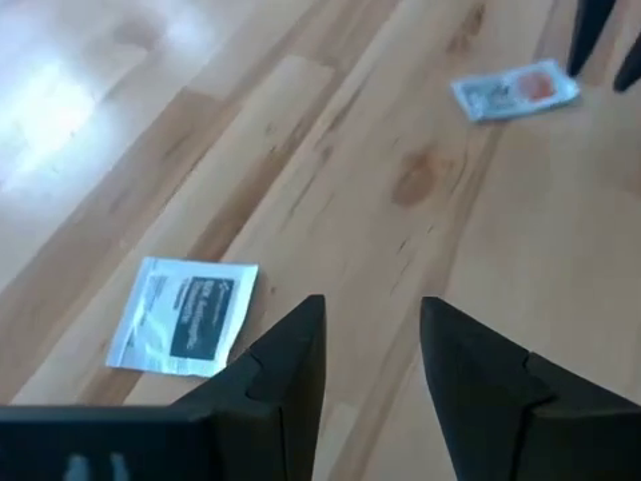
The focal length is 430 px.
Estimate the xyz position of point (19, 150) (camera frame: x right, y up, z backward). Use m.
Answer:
(-0.174, 0.052, -0.256)

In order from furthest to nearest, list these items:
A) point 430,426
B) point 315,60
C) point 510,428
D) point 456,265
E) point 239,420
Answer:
point 315,60, point 456,265, point 430,426, point 510,428, point 239,420

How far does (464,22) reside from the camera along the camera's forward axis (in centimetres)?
26.8

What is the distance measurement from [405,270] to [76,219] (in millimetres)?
169

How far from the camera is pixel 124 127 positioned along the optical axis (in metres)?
0.256

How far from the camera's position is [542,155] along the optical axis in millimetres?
215

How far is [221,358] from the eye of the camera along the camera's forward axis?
0.183 metres

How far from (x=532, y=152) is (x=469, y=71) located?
0.216 feet

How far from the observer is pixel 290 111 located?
0.248 m

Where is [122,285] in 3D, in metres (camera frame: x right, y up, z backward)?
(-0.093, -0.021, -0.207)

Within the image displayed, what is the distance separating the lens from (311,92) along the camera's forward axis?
25.3cm

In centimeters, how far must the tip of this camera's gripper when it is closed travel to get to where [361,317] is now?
7.9

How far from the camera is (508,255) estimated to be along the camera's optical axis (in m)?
0.192

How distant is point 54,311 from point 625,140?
292mm

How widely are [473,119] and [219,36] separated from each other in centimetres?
17.3

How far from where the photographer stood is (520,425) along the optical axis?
0.060 metres

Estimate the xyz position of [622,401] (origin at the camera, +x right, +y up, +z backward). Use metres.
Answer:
(0.042, -0.023, -0.058)

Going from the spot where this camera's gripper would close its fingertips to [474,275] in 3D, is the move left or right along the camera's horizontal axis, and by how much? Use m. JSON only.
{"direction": "right", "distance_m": 0.054}

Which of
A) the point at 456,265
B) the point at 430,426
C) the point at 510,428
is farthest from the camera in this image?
the point at 456,265

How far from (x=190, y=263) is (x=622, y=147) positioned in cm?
22.3

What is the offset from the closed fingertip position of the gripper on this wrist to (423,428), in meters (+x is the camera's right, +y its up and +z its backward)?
(0.025, -0.052, -0.054)

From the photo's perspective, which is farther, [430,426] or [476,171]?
[476,171]

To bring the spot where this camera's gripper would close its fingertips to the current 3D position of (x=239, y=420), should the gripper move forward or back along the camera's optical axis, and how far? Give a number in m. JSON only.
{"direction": "back", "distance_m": 0.069}

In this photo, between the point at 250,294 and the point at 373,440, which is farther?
the point at 250,294

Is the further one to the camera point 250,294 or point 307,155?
point 307,155

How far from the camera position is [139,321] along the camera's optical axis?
19.6 cm

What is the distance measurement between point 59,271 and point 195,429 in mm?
214
